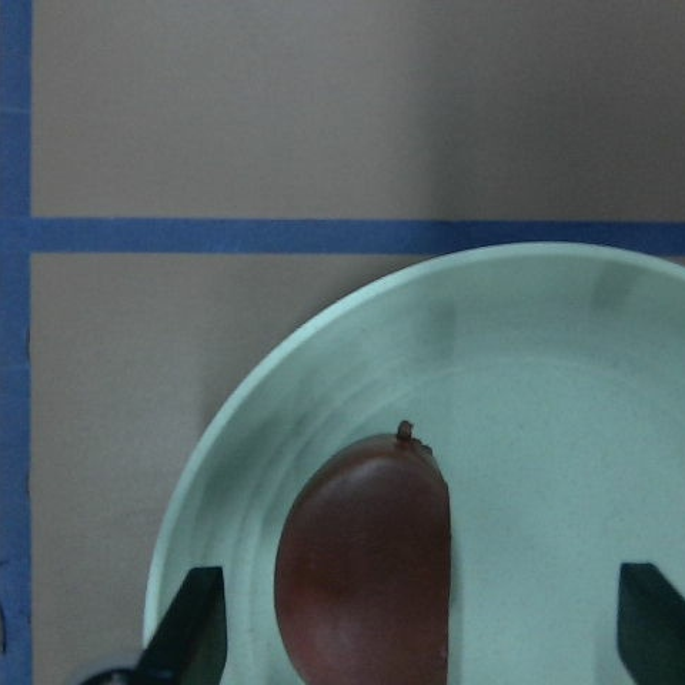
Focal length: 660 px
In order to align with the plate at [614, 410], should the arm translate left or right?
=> right
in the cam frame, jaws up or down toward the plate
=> up
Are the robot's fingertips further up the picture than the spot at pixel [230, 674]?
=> yes
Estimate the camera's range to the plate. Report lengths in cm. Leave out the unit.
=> 18.6
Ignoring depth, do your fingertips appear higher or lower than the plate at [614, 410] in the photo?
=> lower
